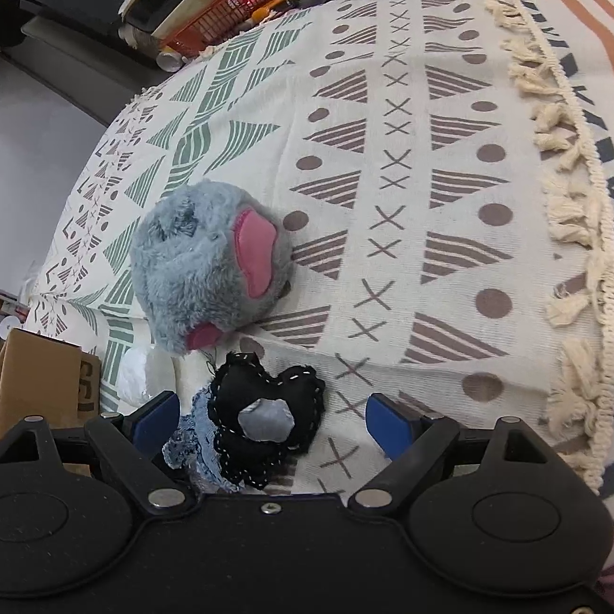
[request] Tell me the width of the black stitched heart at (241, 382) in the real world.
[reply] Around 5.2 centimeters, I'd say.
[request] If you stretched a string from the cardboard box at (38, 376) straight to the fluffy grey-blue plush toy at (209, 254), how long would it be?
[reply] Roughly 20.9 centimeters.
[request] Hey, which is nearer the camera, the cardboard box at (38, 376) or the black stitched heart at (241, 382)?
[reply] The black stitched heart is closest.
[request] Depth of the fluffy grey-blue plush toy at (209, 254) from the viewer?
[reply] The depth is 16.0 centimeters.
